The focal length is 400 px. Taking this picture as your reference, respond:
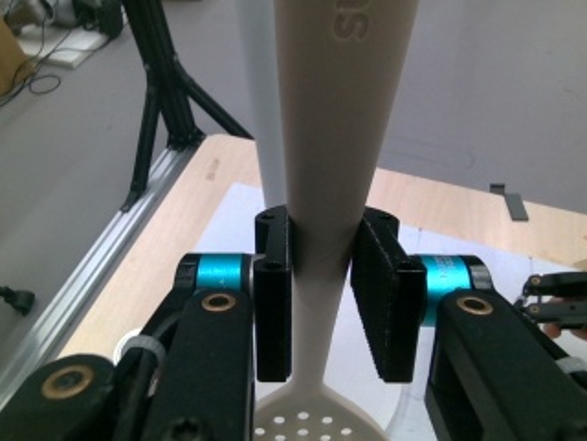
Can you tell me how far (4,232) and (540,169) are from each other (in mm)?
1865

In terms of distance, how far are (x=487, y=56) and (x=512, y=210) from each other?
1670 mm

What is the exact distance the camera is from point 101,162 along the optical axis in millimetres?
1470

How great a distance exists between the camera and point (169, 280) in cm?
46.3

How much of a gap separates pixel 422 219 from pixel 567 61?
6.091 feet

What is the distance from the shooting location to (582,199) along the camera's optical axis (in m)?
1.360

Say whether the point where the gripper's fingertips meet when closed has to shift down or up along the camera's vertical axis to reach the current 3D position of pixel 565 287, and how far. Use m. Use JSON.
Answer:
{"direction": "down", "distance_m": 0.042}

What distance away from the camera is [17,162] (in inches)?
58.02

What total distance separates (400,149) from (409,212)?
105.6 centimetres

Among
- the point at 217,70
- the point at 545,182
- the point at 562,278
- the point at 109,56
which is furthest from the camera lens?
the point at 109,56

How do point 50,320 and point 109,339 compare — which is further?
point 50,320

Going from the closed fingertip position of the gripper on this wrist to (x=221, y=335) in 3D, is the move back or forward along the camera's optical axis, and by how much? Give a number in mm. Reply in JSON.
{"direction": "back", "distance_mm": 52}

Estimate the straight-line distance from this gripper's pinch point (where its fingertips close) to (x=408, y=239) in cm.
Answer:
39.3

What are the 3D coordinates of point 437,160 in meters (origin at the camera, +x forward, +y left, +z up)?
(1.478, -0.531, 0.220)

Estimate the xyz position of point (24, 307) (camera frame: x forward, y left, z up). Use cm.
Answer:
(110.2, 76.5, -24.8)

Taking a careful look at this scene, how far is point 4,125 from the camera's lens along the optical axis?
1604 mm

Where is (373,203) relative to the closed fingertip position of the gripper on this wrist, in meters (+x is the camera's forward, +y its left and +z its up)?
(0.420, -0.098, 0.030)

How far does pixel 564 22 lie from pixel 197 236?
2.374 m

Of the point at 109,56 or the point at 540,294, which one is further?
the point at 109,56

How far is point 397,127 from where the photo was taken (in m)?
1.592

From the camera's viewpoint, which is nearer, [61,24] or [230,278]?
[230,278]

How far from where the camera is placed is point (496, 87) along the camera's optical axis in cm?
173.0

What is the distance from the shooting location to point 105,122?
160.8 cm

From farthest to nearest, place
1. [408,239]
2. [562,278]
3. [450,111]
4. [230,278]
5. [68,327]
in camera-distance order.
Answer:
1. [450,111]
2. [68,327]
3. [408,239]
4. [562,278]
5. [230,278]

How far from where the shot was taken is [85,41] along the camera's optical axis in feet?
6.176

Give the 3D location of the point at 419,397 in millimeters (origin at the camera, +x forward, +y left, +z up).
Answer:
(378, -119, -168)

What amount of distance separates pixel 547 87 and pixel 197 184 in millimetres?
1774
